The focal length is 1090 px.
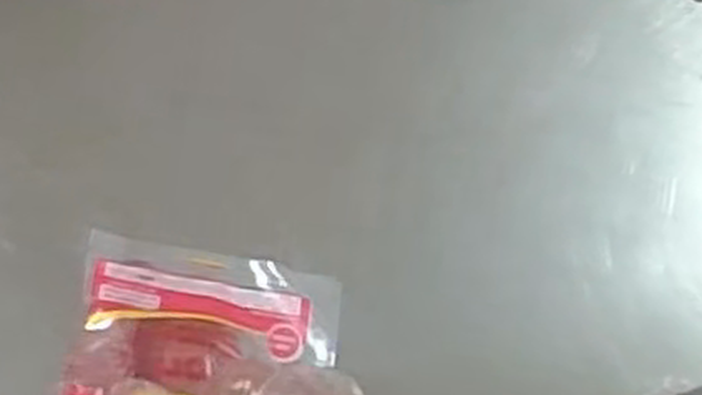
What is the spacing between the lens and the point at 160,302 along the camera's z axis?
618 mm

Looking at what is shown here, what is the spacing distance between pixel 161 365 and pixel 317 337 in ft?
0.295

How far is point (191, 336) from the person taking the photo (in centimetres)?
61.4

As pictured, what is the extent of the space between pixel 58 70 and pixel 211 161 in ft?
0.389

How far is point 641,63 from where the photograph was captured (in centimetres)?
70.3

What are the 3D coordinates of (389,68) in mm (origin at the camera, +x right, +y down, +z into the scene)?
(24, -82, 703)

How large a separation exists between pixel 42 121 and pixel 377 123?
21.3cm

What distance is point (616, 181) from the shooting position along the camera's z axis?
67.3 cm

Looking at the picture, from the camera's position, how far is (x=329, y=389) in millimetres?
582

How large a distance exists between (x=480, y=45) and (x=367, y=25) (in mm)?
73

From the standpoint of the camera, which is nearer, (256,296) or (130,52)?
(256,296)

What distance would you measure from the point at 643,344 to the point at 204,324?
0.247 metres

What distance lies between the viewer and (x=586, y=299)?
25.48 inches

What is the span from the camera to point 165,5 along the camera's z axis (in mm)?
708

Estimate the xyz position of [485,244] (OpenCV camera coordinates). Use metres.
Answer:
(0.080, 0.028, 0.667)

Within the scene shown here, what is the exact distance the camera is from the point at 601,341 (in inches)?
25.07

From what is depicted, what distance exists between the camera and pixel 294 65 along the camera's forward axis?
70.3cm

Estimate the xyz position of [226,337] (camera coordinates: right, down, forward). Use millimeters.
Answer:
(-71, 79, 620)

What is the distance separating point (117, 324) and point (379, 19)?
261 mm

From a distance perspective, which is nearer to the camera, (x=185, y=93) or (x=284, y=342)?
(x=284, y=342)
